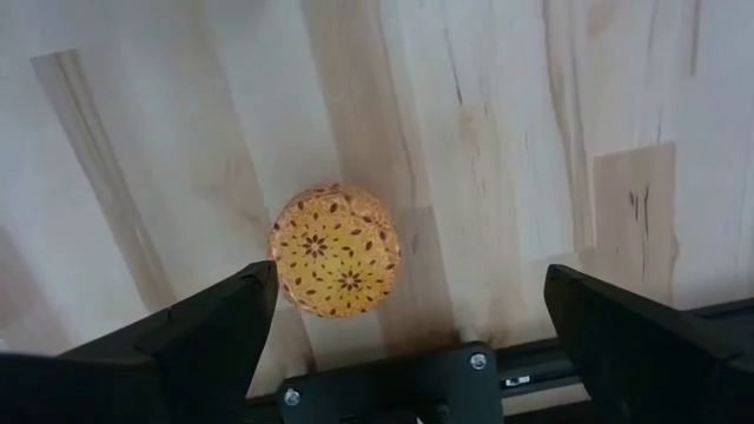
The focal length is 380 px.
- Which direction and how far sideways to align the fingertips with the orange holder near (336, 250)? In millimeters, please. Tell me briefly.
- Estimate: 29 mm to the left.
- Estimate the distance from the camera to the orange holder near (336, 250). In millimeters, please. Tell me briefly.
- It's 173 mm away.
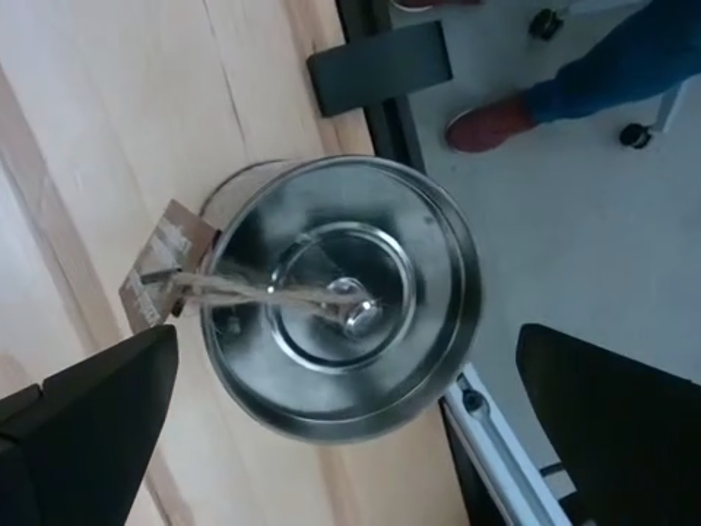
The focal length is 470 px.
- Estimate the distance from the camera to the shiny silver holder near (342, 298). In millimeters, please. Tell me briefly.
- It's 122 mm away.
